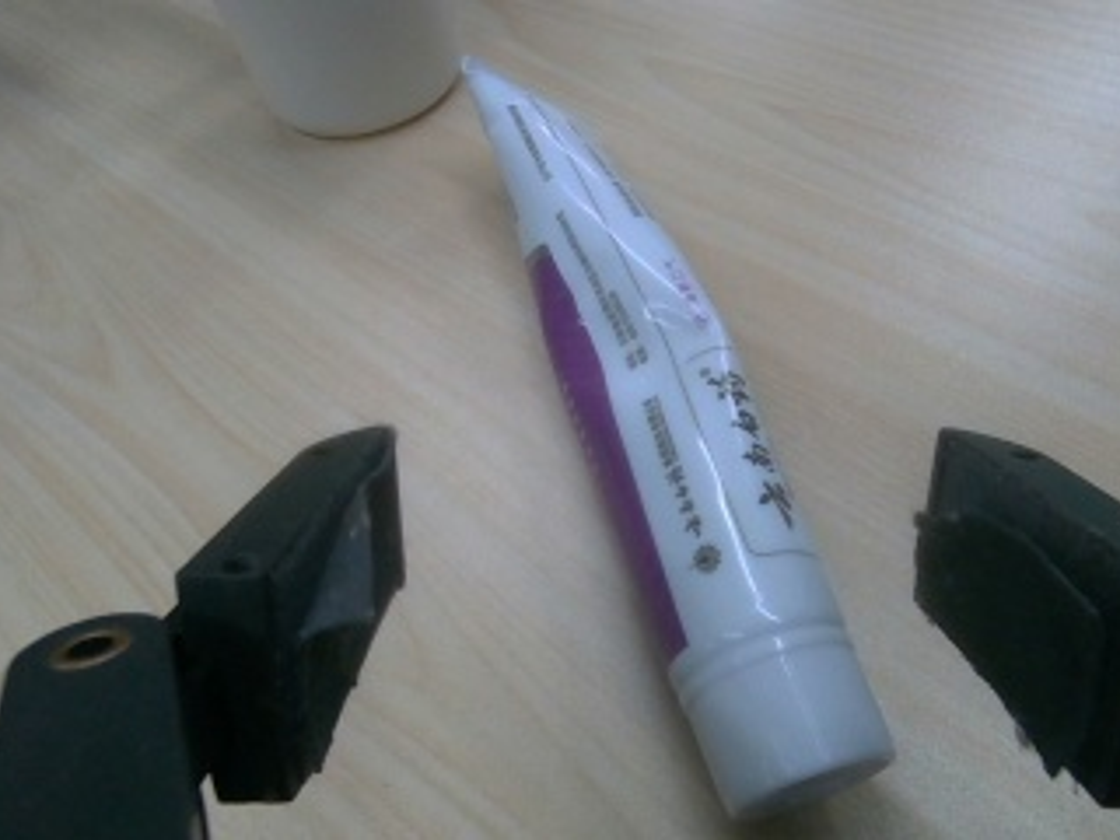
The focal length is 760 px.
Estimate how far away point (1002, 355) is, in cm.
17.4
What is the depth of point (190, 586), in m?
0.064
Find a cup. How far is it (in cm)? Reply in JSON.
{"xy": [351, 61], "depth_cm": 22.6}
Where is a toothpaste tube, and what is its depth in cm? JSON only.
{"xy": [719, 544], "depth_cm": 12.4}
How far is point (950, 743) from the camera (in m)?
0.129
